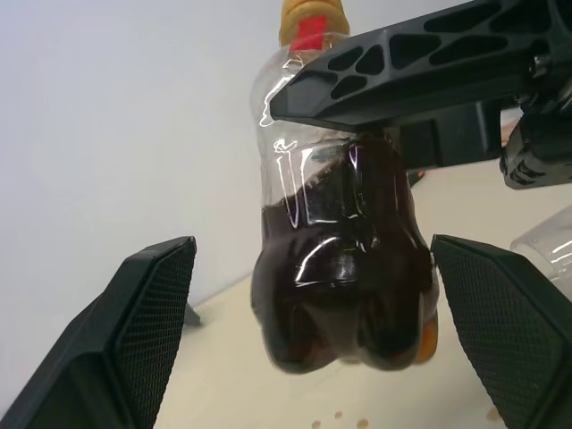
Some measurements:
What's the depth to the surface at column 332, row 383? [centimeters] 29.2 cm.
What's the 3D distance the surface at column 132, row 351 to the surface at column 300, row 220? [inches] 2.3 in.
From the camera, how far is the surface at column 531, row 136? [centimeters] 9.1 cm.
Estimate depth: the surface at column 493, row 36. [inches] 2.9 in.
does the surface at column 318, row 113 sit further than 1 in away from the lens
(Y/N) Y.
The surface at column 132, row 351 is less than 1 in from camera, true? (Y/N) N.
